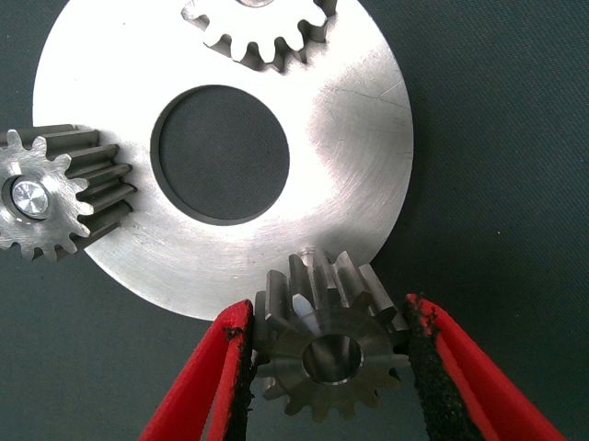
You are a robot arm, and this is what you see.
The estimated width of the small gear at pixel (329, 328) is 3.7 cm.
